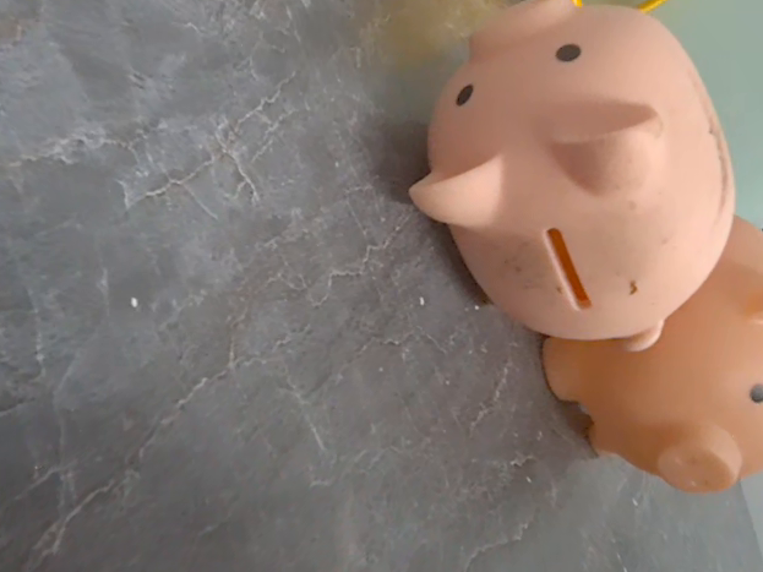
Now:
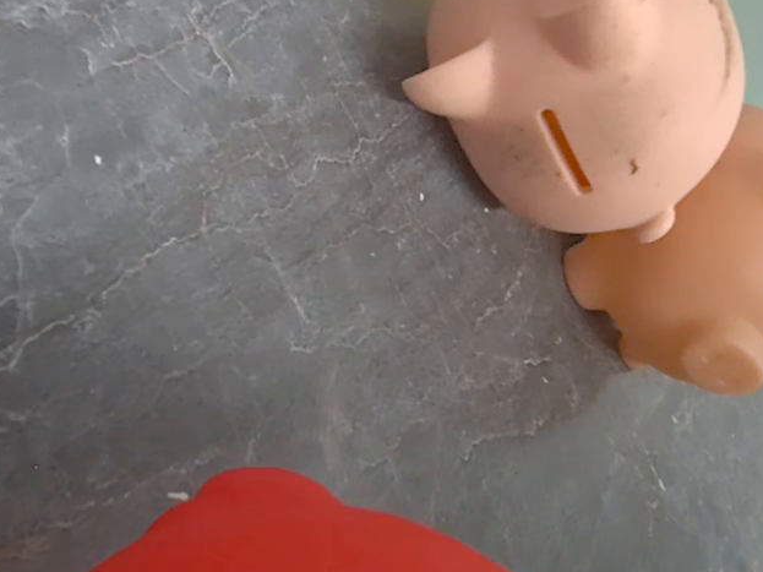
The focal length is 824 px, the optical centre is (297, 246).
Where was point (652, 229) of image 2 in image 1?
[641, 340]
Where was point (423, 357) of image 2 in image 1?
[425, 473]
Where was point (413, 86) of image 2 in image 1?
[420, 193]
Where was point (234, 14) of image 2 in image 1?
[255, 125]
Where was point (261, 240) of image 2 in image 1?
[283, 370]
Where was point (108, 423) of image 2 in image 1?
out of view
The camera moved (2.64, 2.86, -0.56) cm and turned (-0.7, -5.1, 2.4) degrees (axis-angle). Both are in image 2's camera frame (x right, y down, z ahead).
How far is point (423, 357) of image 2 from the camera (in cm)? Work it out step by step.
Match in image 1: (425, 473)
Lens distortion: small, but non-square pixels can throw off triangulation
Estimated depth ≈ 26.1 cm
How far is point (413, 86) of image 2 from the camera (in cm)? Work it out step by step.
Match in image 1: (420, 193)
Lens distortion: small, but non-square pixels can throw off triangulation
Estimated depth ≈ 27.7 cm
